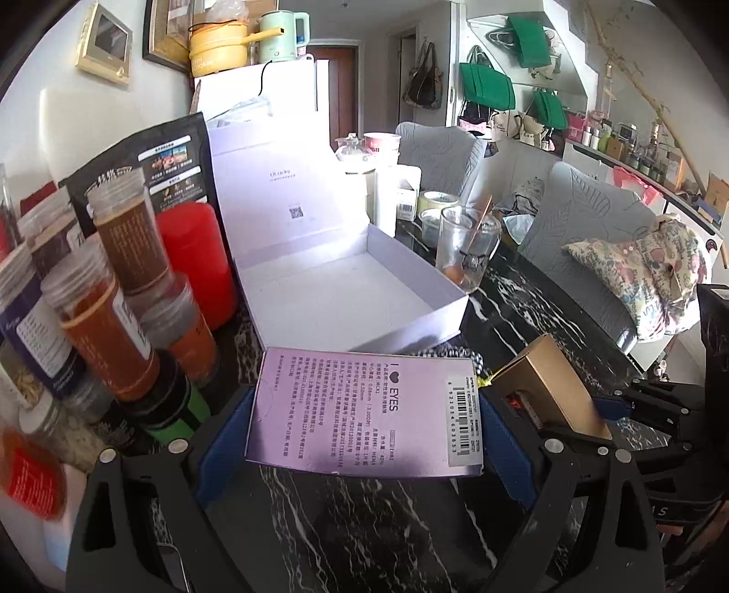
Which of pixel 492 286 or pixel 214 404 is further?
pixel 492 286

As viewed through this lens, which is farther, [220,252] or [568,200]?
[568,200]

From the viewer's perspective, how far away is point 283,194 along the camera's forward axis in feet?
1.332

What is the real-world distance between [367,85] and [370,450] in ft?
12.904

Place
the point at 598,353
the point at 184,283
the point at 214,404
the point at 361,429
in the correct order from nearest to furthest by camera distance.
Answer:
the point at 361,429 → the point at 184,283 → the point at 214,404 → the point at 598,353

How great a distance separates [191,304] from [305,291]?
0.177 m

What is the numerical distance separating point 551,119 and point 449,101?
0.961m

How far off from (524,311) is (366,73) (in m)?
3.770

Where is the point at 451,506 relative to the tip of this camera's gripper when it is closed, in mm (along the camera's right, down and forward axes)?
(75, 131, 54)

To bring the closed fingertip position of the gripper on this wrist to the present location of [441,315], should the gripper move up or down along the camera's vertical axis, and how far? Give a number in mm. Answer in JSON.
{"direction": "up", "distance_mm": 27}

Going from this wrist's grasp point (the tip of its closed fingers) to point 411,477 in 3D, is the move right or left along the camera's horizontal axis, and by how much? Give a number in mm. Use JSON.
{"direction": "right", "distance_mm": 17}

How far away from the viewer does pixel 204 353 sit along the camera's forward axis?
259mm

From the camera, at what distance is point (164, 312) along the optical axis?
0.670 ft

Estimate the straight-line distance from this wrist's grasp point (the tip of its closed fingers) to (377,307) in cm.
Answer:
24.0

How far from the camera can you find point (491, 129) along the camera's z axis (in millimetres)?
1635

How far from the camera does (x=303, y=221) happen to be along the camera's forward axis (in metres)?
0.404

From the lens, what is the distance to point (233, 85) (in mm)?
680

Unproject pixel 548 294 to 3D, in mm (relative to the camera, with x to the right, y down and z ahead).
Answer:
(318, -25, 404)

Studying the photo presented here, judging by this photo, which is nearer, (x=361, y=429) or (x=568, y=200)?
(x=361, y=429)

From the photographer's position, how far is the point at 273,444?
92 mm

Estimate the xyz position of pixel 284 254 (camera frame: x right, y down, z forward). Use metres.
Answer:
(-0.116, -0.080, 0.396)

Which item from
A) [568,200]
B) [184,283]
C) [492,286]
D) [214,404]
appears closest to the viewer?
[184,283]

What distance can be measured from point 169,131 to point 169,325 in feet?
0.947

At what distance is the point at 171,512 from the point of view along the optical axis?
0.134 ft

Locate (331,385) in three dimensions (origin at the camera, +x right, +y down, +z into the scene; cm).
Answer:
(-1.2, 3.0, 10.5)

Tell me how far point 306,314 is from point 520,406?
27.3cm

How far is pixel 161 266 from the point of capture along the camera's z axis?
0.207 m
